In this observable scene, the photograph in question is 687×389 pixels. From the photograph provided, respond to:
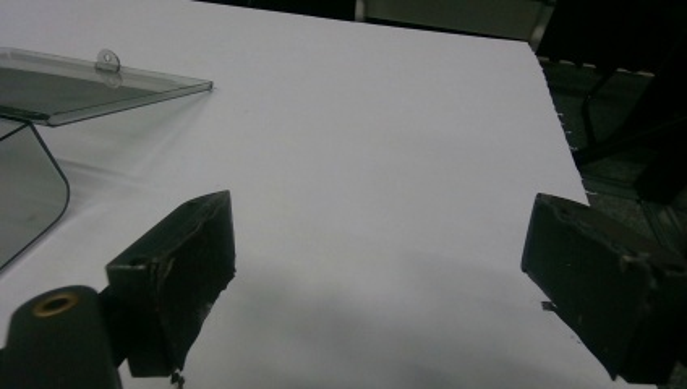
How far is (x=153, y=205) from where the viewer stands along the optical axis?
0.558ft

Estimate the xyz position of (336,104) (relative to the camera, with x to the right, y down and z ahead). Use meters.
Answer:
(-0.004, -0.064, 0.249)

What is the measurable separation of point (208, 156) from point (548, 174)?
0.644 ft

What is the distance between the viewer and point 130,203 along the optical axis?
0.17 meters

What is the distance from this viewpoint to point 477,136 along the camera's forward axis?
0.748 feet

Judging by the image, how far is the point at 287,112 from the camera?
23.7 cm

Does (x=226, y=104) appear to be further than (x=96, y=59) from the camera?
No

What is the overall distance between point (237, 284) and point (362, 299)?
0.05 meters

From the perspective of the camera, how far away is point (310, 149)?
20.8 cm

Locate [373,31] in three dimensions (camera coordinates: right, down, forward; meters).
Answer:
(0.032, -0.169, 0.361)

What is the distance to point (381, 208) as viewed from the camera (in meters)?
0.18

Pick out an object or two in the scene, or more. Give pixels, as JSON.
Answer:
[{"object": "lid", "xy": [81, 80]}]

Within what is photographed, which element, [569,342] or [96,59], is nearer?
[569,342]

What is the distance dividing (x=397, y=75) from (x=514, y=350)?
0.737 feet

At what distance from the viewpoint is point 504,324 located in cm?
13.4

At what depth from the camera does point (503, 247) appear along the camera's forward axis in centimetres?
16.3

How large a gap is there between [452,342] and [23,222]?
187 mm

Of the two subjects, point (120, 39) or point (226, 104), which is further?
point (120, 39)
